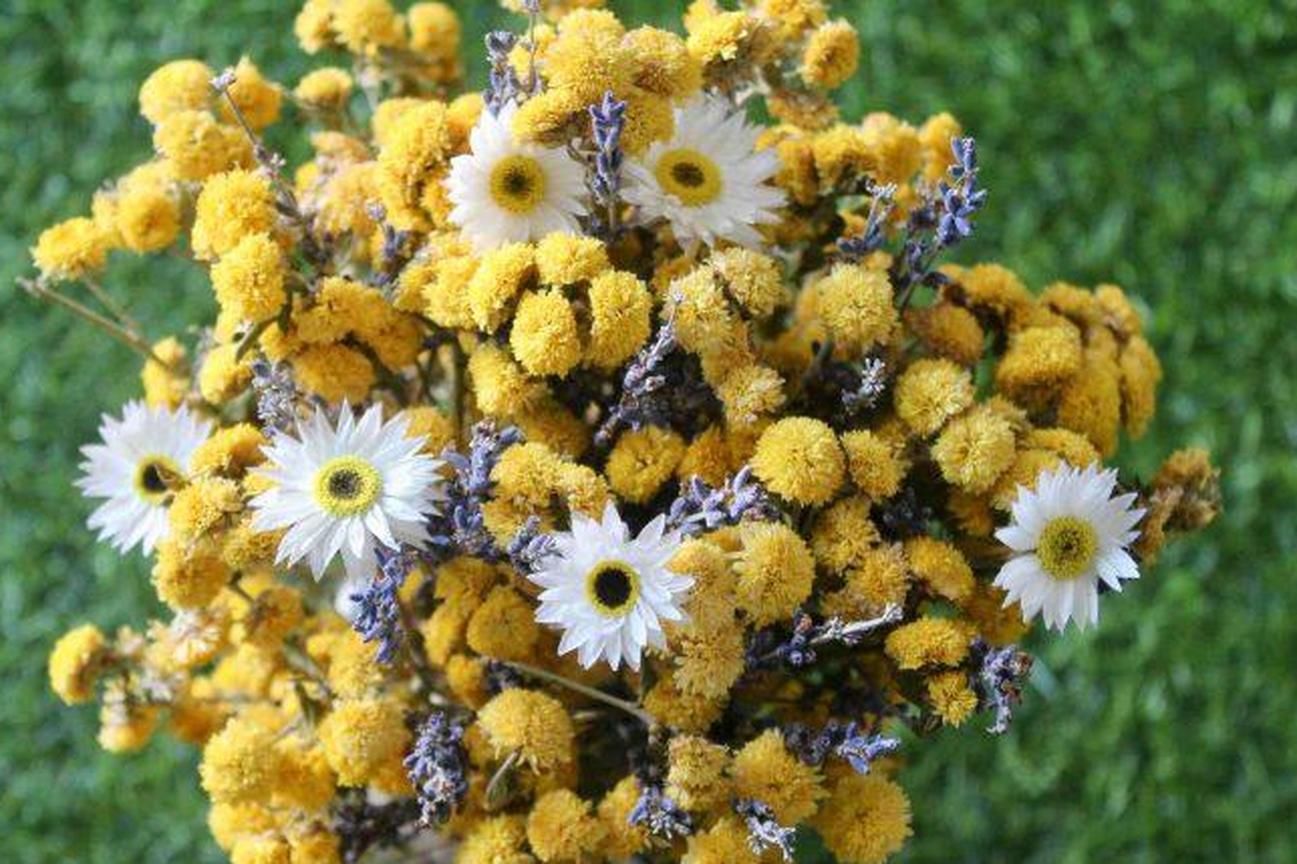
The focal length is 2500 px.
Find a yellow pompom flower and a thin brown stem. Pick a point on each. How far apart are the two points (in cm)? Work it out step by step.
Yellow pompom flower: pixel (865, 820), depth ≈ 52.7 cm
Thin brown stem: pixel (579, 687), depth ≈ 52.0 cm
Difference in the image plane ≈ 6.7 cm
Depth difference = 52.7 − 52.0 = 0.7 cm
Distance = √(difference in the image plane² + depth difference²) = √(6.7² + 0.7²) = 6.7 cm
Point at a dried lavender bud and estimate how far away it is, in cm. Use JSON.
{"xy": [383, 601], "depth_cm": 49.4}
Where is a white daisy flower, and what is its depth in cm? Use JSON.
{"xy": [347, 490], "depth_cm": 49.6}
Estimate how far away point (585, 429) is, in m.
0.532
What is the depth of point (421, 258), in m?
0.524
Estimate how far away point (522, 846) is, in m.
0.537
